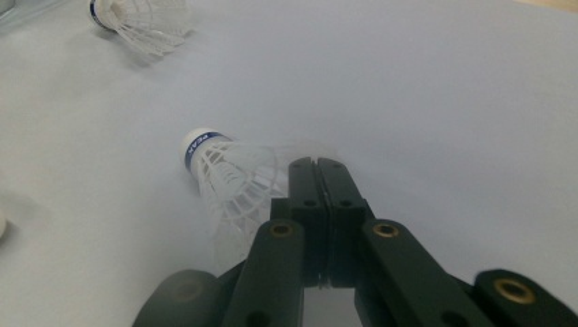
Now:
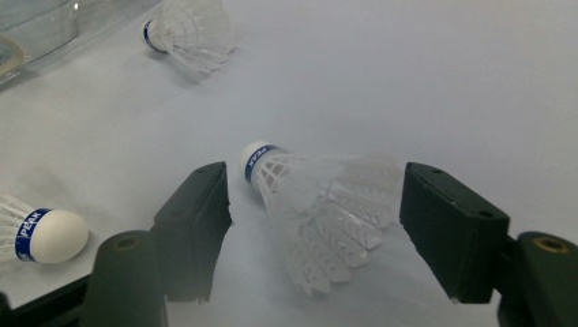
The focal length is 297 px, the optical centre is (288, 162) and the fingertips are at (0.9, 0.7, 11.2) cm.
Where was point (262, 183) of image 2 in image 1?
[200, 171]
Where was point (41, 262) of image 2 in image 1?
out of view
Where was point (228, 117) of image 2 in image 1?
[177, 103]
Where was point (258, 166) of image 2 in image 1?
[198, 154]
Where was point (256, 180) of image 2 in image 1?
[196, 168]
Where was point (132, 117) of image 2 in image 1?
[72, 99]
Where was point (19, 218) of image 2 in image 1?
out of view
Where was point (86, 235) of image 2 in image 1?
[4, 225]
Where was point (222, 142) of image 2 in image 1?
[170, 129]
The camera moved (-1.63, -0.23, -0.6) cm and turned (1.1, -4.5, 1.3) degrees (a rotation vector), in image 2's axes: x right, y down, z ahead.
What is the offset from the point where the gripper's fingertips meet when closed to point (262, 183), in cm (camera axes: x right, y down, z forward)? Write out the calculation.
Match in image 1: (200, 171)
Lens distortion: small
With the camera's turn undone = (200, 171) rotated by (-1.1, 4.5, -1.3) degrees = (225, 178)
Parallax in x = 225 - 262 = -37 px
Pixels from centre = 225 - 288 = -63 px
Depth = (focal length × move right - pixels from centre × move ahead) / parallax = (297 × (-1.63) - (-63) × (-0.6)) / (-37) = (-484.11 - 37.8) / (-37) = -521.91 / (-37) = 14.1 cm
Right of the camera = (x - centre x) × depth / focal length = (262 - 288) × 14.1 / 297 = -1.2 cm
Down from the camera = (y - centre y) × depth / focal length = (183 - 162) × 14.1 / 297 = 1.0 cm
Offset = (right, down, depth) - fingertips = (-1.2, 1.0, 14.1) - (0.9, 0.7, 11.2) = (-2.1, 0.3, 2.9) cm
If I closed now, would that point be between the fingertips? no
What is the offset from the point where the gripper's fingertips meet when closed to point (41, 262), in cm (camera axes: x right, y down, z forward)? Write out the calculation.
Match in image 1: out of view, so can't triangulate
Depth ≈ 14.1 cm
Right of the camera = (x - centre x) × depth / focal length = (41 - 288) × 14.1 / 297 = -11.7 cm
Down from the camera = (y - centre y) × depth / focal length = (262 - 162) × 14.1 / 297 = 4.7 cm
Offset = (right, down, depth) - fingertips = (-11.7, 4.7, 14.1) - (0.9, 0.7, 11.2) = (-12.6, 4.0, 2.9) cm
If I closed now, would that point be between the fingertips? no
